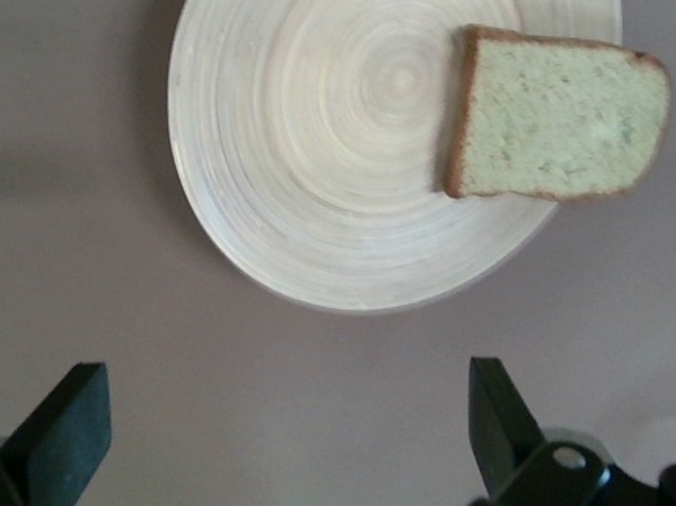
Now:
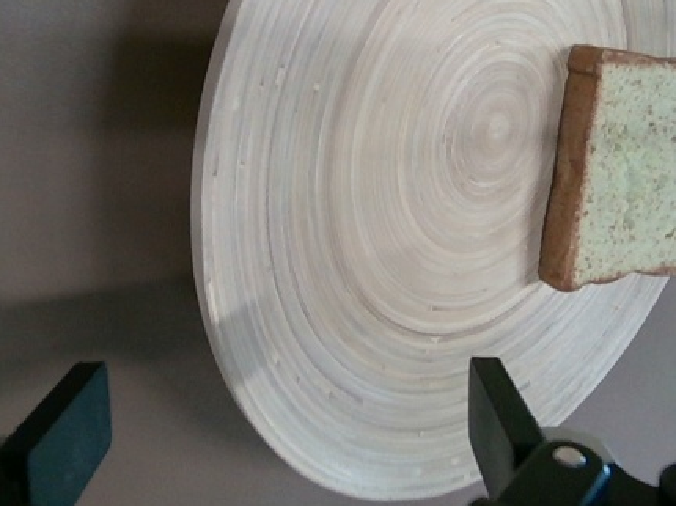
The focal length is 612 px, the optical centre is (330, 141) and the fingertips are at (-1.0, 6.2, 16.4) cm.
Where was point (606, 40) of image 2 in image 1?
[500, 22]
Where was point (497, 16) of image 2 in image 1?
[396, 3]
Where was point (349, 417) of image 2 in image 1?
[276, 244]
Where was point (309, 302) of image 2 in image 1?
[248, 169]
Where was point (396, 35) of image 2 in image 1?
[312, 14]
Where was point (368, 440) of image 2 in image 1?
[287, 261]
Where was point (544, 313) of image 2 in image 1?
[446, 214]
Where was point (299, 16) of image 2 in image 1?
[232, 4]
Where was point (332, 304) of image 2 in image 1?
[266, 174]
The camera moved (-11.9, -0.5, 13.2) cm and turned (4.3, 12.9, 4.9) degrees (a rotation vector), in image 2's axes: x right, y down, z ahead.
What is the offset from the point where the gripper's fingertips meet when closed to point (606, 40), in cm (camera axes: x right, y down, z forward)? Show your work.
Same point in image 1: (500, 22)
Lens distortion: small
With the camera's turn undone = (500, 22) rotated by (-4.3, -12.9, -4.9) degrees = (349, 65)
Parallax in x = 349 − 606 = -257 px
Pixels from centre = 349 − 330 = 19 px
Depth = (focal length × move right − pixels from centre × move ahead) / parallax = (612 × (-11.9) − 19 × 13.2) / (-257) = (-7282.8 − 250.8) / (-257) = -7533.6 / (-257) = 29.3 cm
Right of the camera = (x − centre x) × depth / focal length = (606 − 330) × 29.3 / 612 = 13.2 cm
Down from the camera = (y − centre y) × depth / focal length = (40 − 141) × 29.3 / 612 = -4.8 cm
Offset = (right, down, depth) − fingertips = (13.2, -4.8, 29.3) − (-1.0, 6.2, 16.4) = (14.2, -11.0, 12.9) cm
Between the fingers? no
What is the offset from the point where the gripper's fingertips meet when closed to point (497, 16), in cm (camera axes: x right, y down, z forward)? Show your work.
Same point in image 1: (396, 3)
Lens distortion: small
With the camera's turn undone = (396, 3) rotated by (-4.3, -12.9, -4.9) degrees = (248, 51)
Parallax in x = 248 − 497 = -249 px
Pixels from centre = 248 − 330 = -82 px
Depth = (focal length × move right − pixels from centre × move ahead) / parallax = (612 × (-11.9) − (-82) × 13.2) / (-249) = (-7282.8 − (-1082.4)) / (-249) = -6200.4 / (-249) = 24.9 cm
Right of the camera = (x − centre x) × depth / focal length = (497 − 330) × 24.9 / 612 = 6.8 cm
Down from the camera = (y − centre y) × depth / focal length = (16 − 141) × 24.9 / 612 = -5.1 cm
Offset = (right, down, depth) − fingertips = (6.8, -5.1, 24.9) − (-1.0, 6.2, 16.4) = (7.8, -11.3, 8.5) cm
Between the fingers? no
